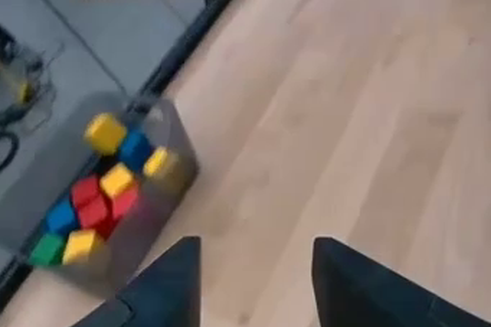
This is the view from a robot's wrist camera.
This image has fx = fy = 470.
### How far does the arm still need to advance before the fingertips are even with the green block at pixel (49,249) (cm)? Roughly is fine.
31cm

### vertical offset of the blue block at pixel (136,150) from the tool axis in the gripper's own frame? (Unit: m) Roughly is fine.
down 0.09m

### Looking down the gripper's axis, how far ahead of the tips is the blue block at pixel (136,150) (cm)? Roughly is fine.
40cm

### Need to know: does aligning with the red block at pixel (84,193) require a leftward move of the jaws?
yes

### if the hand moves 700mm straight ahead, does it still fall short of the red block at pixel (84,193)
no

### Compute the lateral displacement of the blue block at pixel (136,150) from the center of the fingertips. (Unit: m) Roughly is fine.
left 0.09m

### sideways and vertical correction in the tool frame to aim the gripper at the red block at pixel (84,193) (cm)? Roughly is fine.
left 15cm; down 12cm

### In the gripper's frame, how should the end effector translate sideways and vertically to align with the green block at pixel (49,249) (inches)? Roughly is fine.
left 7in; down 6in

